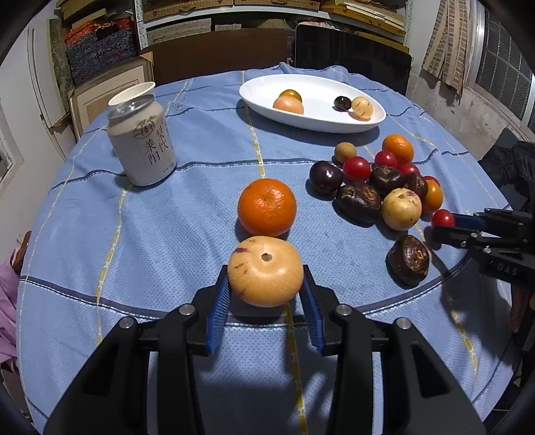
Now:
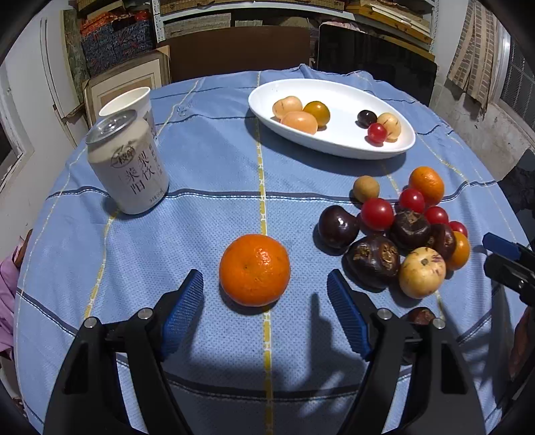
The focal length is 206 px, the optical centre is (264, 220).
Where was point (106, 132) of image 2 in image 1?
[127, 111]
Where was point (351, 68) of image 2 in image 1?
[327, 64]
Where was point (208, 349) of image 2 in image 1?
hidden
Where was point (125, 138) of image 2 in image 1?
[147, 114]
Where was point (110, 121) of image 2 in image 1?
[127, 104]
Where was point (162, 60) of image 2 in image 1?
[145, 66]
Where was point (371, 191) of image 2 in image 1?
[349, 152]
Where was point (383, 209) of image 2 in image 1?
[361, 164]
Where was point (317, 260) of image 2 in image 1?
[312, 204]
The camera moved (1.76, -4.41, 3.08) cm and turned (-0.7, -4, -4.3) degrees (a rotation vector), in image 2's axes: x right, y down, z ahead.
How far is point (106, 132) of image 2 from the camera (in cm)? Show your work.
Match in image 1: (127, 111)
Lens distortion: too large to triangulate
Depth ~ 11.8 cm
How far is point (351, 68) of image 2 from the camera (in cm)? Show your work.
Match in image 1: (327, 64)
Lens distortion: too large to triangulate
Depth ~ 202.4 cm
